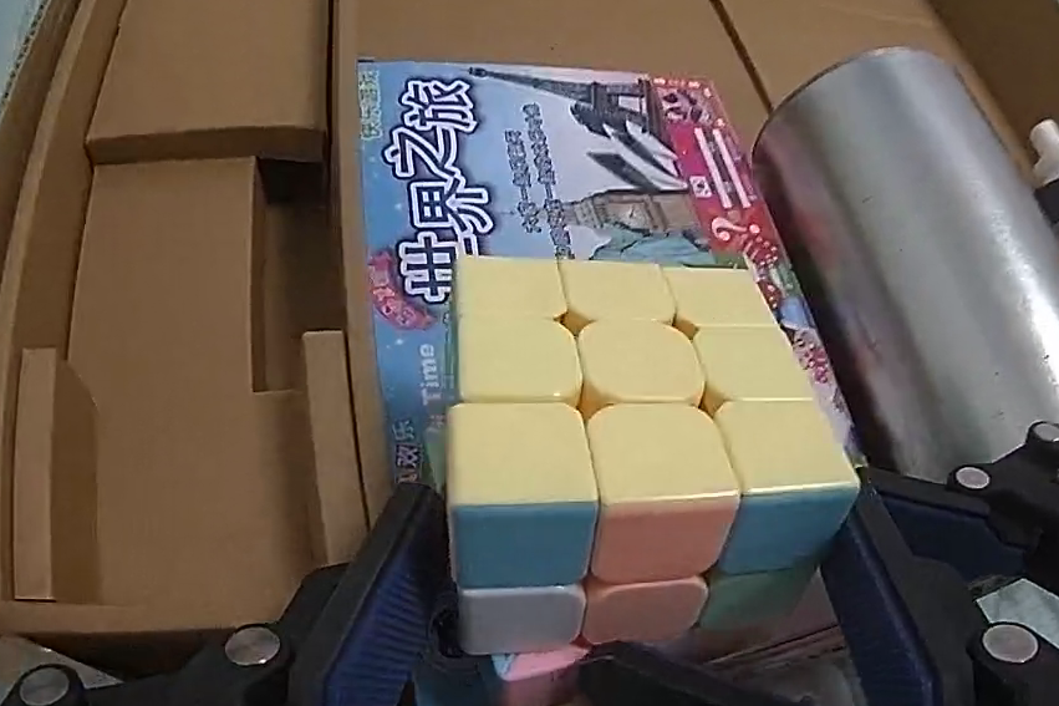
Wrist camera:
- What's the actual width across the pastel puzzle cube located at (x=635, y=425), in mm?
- 18 mm.
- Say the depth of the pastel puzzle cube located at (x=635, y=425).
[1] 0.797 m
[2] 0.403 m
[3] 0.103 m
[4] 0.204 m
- 3
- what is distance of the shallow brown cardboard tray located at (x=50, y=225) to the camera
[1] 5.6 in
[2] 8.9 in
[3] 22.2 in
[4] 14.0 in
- 1
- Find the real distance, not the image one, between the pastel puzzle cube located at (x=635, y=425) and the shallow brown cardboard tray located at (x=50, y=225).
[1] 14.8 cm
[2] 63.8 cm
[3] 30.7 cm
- 1
